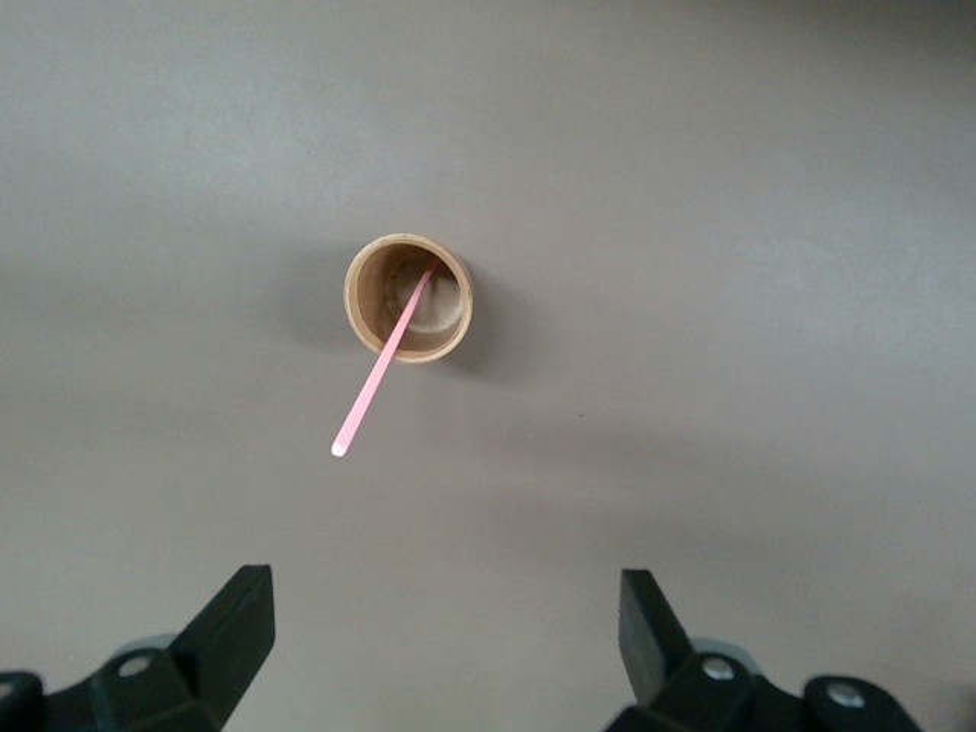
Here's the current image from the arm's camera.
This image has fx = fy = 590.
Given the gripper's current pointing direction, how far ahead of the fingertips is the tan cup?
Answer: approx. 32.9 cm
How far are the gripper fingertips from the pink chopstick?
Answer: approx. 18.3 cm
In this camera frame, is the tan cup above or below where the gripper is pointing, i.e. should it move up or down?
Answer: up
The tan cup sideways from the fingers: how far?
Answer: 3.0 cm left
